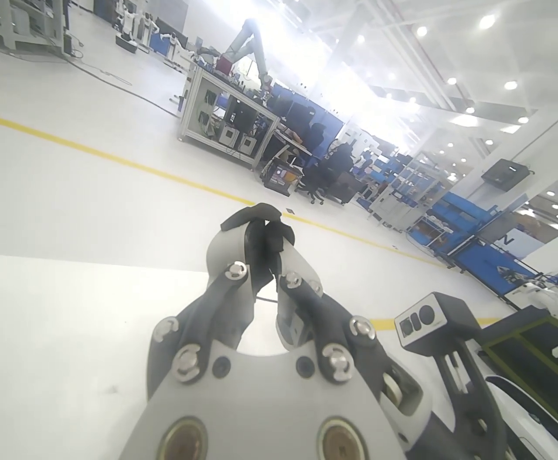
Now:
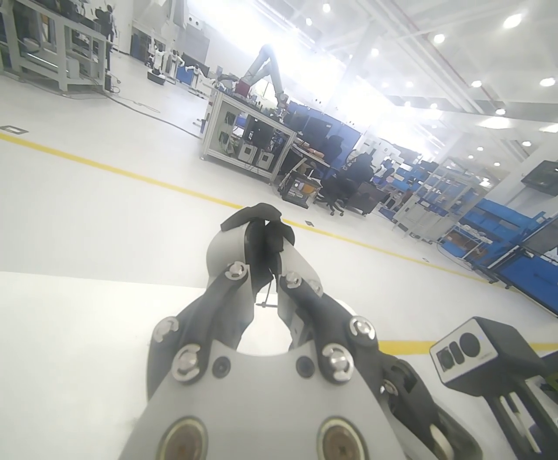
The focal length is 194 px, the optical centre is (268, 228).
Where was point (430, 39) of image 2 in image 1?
[413, 31]
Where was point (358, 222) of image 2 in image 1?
[337, 211]
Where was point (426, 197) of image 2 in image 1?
[399, 189]
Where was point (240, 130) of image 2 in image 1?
[222, 110]
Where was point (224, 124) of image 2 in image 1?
[204, 104]
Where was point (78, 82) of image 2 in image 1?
[29, 39]
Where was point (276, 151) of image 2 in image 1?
[258, 136]
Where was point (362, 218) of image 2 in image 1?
[341, 207]
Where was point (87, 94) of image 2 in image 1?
[42, 56]
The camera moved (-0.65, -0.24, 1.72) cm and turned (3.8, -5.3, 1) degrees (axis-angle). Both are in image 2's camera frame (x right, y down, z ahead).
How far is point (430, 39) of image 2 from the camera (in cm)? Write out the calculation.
Same point in image 1: (413, 31)
Lens distortion: small
Without the rotation = (413, 31) rotated by (-3.8, 5.3, -1) degrees = (429, 40)
Disparity in x = 429 - 430 = -1 px, too small to triangulate
Depth: about 588.0 cm
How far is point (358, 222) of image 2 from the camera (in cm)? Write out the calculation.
Same point in image 1: (337, 211)
Lens distortion: small
Without the rotation = (337, 211) rotated by (-3.8, 5.3, -1) degrees = (357, 222)
Disparity in x = 357 - 358 = -1 px, too small to triangulate
Depth: about 397.4 cm
